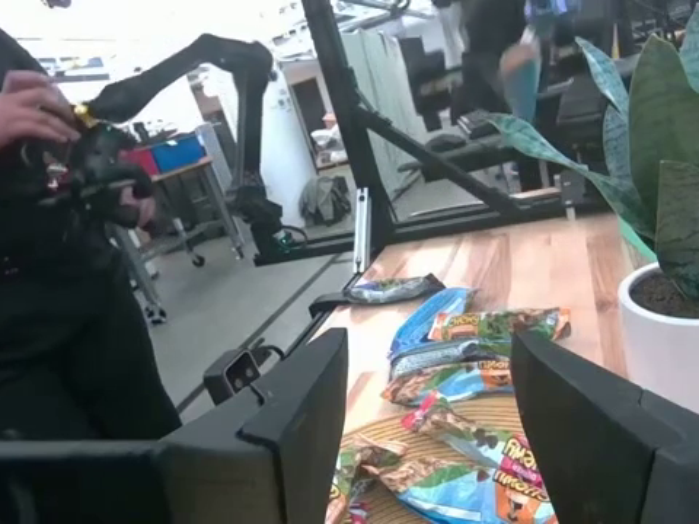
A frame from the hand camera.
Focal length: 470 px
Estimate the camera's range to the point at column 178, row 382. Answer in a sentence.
The distance from the camera to the point at column 178, row 382 is 254.3 cm.
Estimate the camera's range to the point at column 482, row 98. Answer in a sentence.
The distance from the camera to the point at column 482, row 98 is 45.8 cm.
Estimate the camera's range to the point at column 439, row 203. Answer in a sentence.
The distance from the camera to the point at column 439, row 203 is 84.2 cm.
